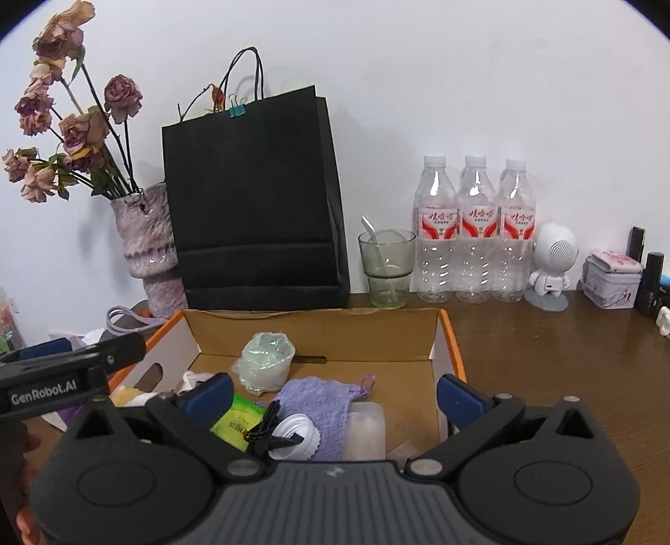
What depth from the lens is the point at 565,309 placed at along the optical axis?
40.4 centimetres

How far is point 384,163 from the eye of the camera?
17.07 inches

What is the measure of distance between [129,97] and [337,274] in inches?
15.13

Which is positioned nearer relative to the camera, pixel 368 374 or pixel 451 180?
pixel 368 374

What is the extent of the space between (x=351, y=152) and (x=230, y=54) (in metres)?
0.279

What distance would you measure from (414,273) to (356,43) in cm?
37.1

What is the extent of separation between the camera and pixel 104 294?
67.2 cm

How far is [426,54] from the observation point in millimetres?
336

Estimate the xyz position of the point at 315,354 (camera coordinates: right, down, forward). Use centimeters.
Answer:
(-2.4, 6.1, 36.3)

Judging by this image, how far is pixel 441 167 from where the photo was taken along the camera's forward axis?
0.388m

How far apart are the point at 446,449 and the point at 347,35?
51.4 cm

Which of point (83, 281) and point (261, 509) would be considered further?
point (83, 281)

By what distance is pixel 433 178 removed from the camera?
0.396 metres

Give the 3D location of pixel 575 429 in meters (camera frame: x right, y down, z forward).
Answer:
(0.070, 0.037, 0.065)

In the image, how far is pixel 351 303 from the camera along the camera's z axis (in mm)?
501

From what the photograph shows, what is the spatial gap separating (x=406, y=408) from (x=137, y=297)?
67.0cm

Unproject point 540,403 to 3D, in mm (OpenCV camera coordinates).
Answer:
(211, 105, 260)

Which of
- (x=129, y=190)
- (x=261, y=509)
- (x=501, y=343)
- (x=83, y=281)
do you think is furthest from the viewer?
(x=83, y=281)

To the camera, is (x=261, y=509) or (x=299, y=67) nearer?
(x=261, y=509)

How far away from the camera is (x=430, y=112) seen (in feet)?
1.251

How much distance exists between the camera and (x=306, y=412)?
0.243 m

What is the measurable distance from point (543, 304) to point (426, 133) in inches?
12.59

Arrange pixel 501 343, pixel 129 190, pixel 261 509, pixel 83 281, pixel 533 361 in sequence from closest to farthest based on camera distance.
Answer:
pixel 261 509
pixel 533 361
pixel 501 343
pixel 129 190
pixel 83 281
